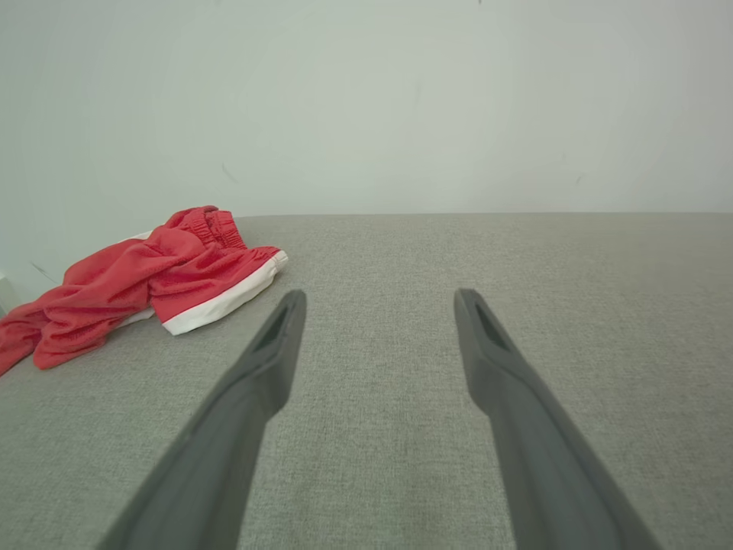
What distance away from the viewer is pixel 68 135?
63.6cm

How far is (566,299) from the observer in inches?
11.12

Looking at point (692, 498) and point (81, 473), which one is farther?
point (81, 473)

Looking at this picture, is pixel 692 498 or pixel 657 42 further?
pixel 657 42

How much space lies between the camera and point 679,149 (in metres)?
0.56

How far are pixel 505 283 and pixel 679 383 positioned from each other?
133mm

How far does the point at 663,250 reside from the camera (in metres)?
0.34

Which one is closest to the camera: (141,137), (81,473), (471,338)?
(471,338)

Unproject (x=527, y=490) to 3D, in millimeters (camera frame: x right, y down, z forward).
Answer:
(28, 37, 61)

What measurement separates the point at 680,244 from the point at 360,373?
344 mm

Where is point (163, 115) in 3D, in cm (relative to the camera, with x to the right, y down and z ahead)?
(-32.7, -25.7, 60.9)

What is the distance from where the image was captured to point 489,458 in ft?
0.61

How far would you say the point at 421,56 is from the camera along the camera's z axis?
539mm

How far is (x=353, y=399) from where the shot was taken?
0.729ft

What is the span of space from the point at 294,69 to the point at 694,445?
0.62 m

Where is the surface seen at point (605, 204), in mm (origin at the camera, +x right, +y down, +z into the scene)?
(404, -119, 613)

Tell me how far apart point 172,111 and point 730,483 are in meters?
0.75

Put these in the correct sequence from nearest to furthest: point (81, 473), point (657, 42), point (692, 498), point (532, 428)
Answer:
point (532, 428) → point (692, 498) → point (81, 473) → point (657, 42)

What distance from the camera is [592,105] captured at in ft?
1.79

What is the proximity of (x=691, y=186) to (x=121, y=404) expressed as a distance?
2.655 feet

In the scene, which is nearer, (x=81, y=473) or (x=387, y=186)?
(x=81, y=473)

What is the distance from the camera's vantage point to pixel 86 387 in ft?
0.83

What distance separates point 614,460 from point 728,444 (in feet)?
0.21
